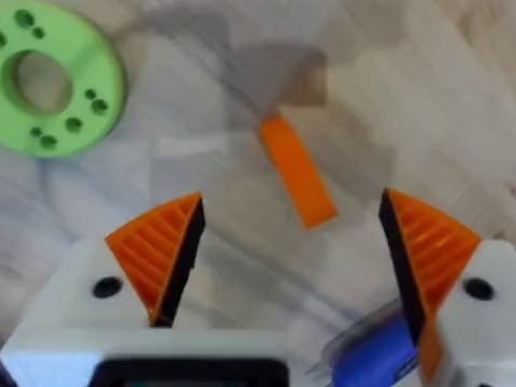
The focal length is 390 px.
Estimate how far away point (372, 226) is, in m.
0.330
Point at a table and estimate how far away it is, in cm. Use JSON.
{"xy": [470, 98], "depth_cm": 30.2}
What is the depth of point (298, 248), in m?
0.325
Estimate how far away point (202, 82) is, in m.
0.261
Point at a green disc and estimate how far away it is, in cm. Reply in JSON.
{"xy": [38, 77], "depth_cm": 23.6}
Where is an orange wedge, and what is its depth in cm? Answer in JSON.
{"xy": [298, 173], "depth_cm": 22.0}
